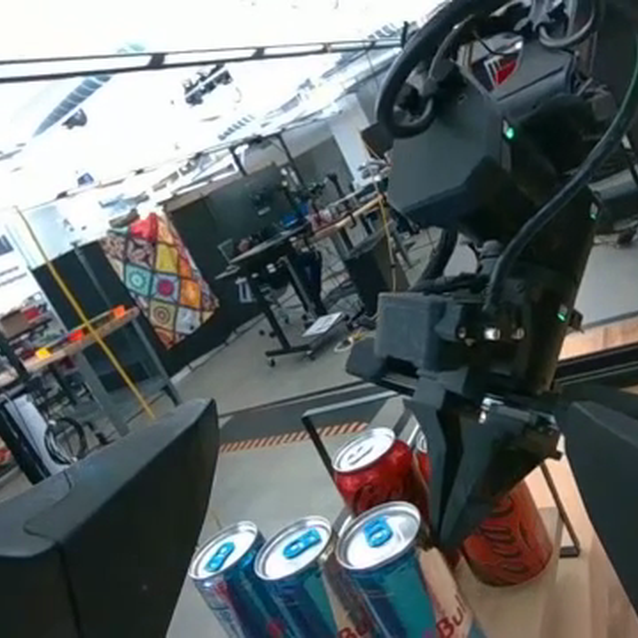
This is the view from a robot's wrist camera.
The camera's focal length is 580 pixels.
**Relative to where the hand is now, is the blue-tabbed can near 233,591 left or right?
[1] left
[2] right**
[1]

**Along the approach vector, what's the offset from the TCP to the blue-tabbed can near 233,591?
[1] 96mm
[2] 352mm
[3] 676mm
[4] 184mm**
[4]

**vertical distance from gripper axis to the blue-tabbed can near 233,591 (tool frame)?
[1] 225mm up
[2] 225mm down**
[2]

